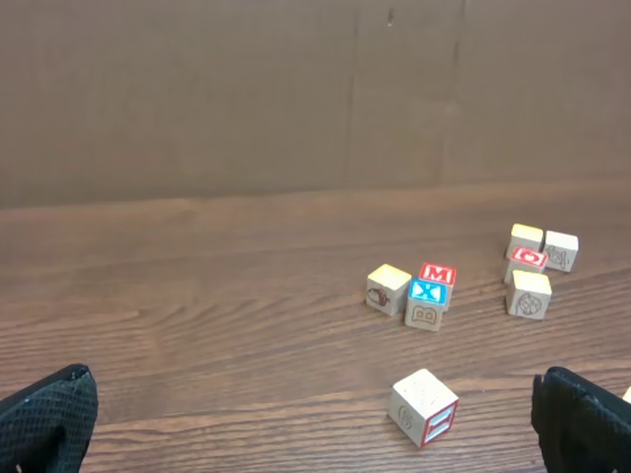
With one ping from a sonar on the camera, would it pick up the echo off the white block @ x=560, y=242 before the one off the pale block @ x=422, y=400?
no
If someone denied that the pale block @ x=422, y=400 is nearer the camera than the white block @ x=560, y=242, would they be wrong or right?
wrong
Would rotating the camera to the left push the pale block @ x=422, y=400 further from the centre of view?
yes
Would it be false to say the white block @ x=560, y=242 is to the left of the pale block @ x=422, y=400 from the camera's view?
yes
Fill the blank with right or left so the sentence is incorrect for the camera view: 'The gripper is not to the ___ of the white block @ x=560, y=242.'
left
